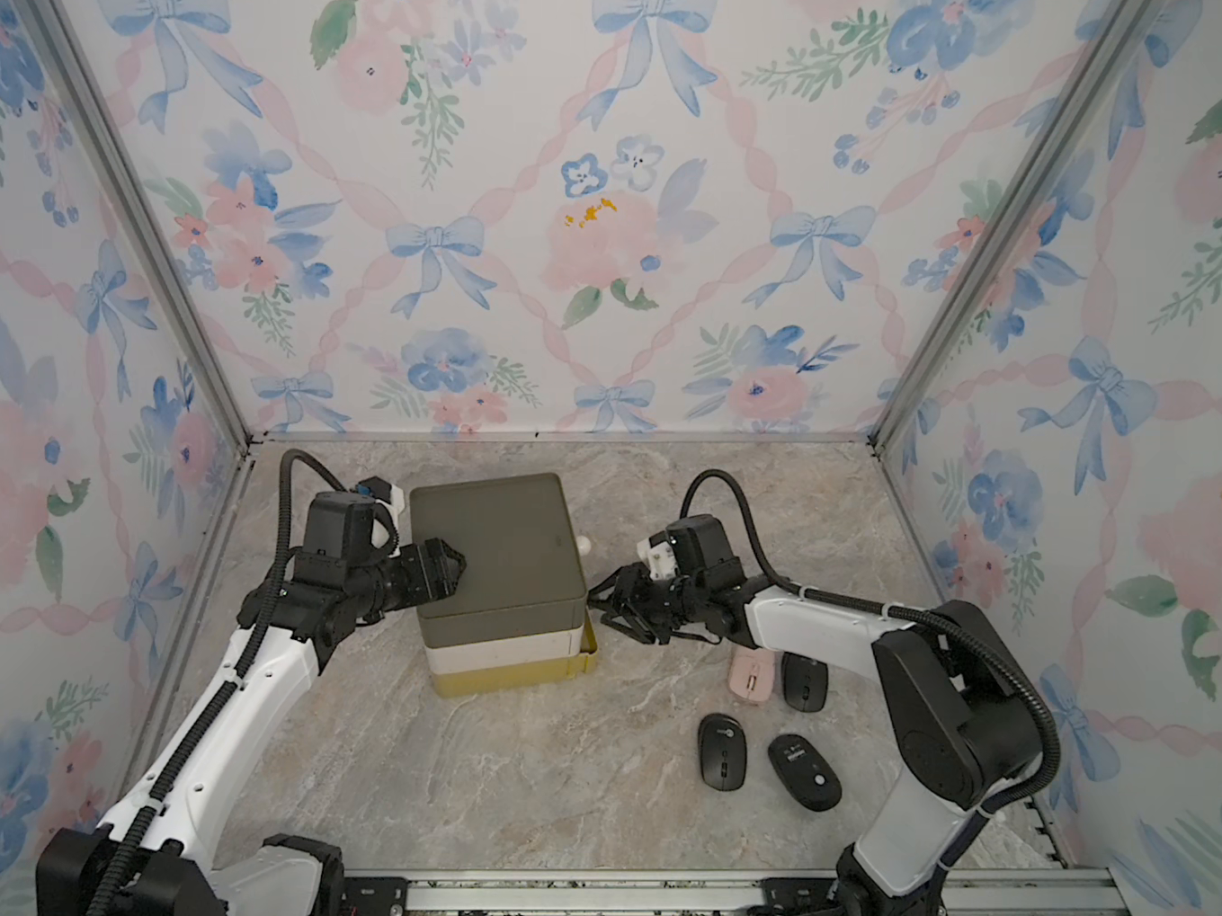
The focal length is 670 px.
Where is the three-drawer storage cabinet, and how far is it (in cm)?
(517, 612), 77.3 cm
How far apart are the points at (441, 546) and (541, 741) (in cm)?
32.4
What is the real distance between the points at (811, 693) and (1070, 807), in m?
0.334
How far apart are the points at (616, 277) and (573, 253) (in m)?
0.080
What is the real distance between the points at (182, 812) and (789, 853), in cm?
69.3
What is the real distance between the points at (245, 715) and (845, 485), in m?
1.044
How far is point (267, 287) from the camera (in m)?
1.042
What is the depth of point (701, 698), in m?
0.924
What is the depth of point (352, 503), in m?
0.630
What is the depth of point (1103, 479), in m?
0.797
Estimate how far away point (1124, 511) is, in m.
0.772
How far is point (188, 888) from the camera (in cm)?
39.2
